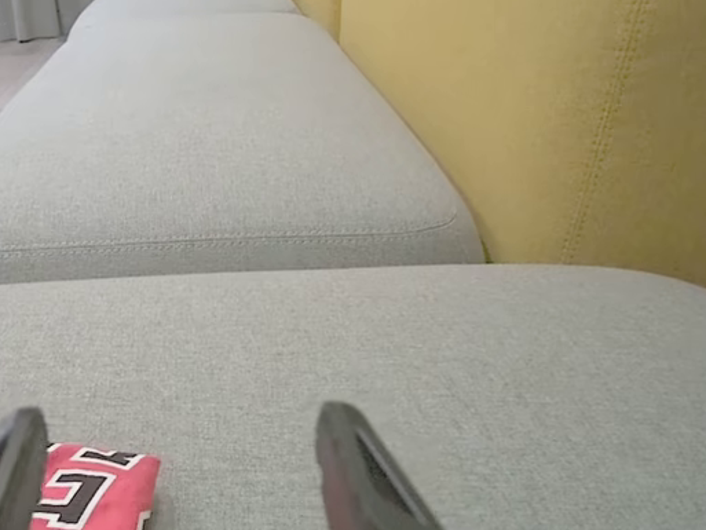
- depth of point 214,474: 27 centimetres
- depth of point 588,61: 58 centimetres
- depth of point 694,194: 59 centimetres
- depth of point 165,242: 58 centimetres
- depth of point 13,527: 8 centimetres
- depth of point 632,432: 34 centimetres
